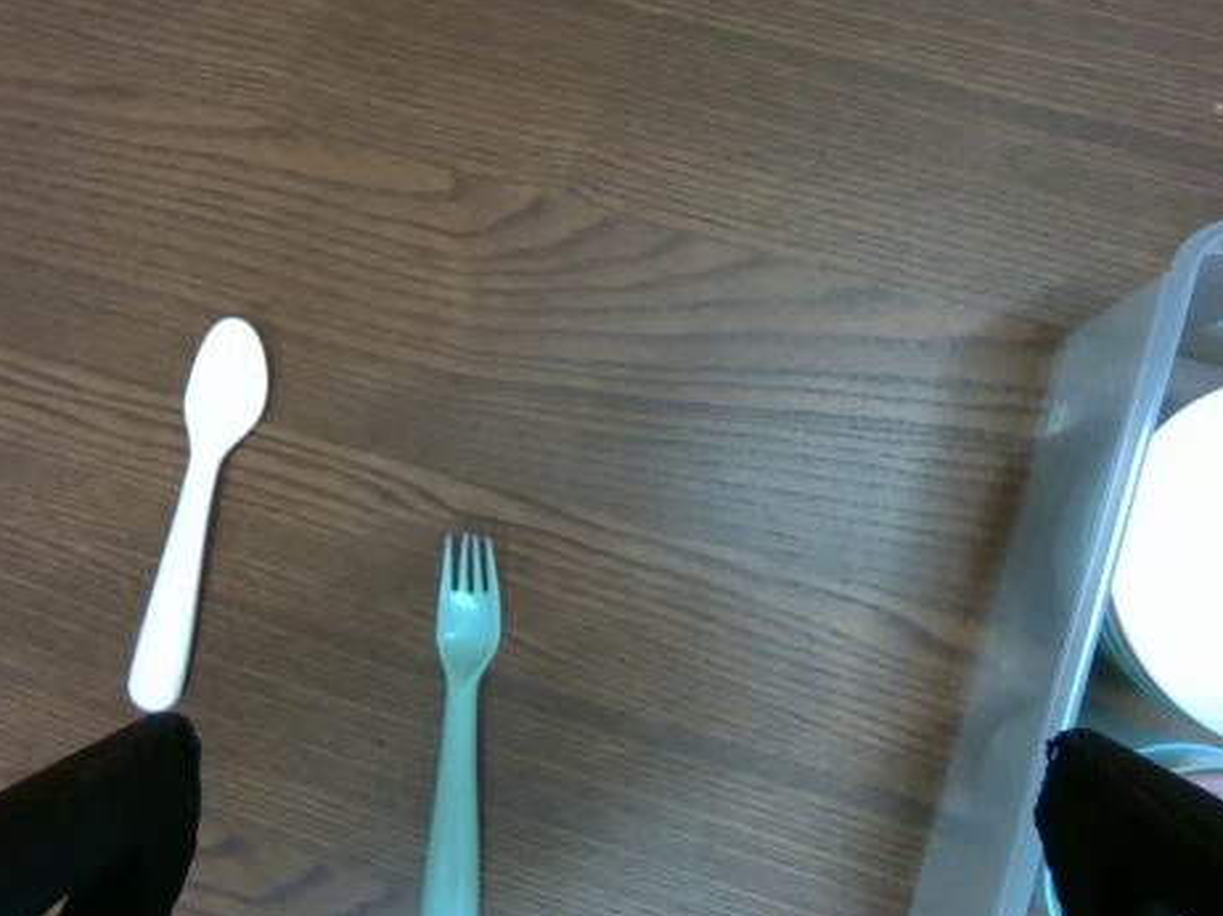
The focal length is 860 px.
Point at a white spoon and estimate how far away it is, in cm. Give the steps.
Pixel: (228, 374)
Edge pixels: (137, 705), (246, 323)
Apparent size = √((246 − 137)² + (705 − 323)²) = 397 px
True size ≈ 15.8 cm
Distance = focal length × true size ÷ apparent size = 860 × 15.8 ÷ 397 = 34.2 cm
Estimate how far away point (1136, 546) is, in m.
0.27
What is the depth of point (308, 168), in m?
0.36
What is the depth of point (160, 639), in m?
0.34
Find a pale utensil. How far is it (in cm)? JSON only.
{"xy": [469, 599], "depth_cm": 33.8}
